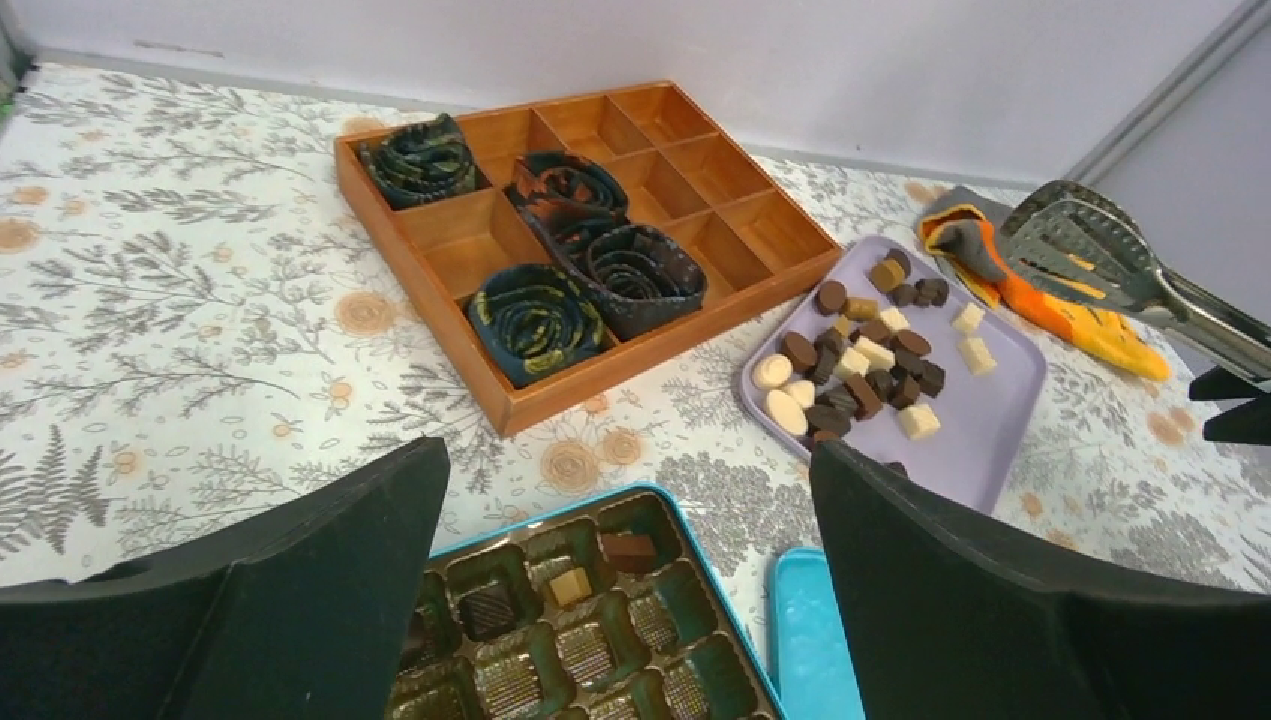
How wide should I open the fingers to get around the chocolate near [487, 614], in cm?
roughly 2.8 cm
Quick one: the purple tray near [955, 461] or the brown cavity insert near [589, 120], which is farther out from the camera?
the brown cavity insert
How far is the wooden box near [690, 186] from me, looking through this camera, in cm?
roughly 56.6 cm
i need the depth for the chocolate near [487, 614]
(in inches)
roughly 13.6 in
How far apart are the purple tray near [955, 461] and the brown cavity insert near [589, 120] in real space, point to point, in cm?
roughly 44.9 cm
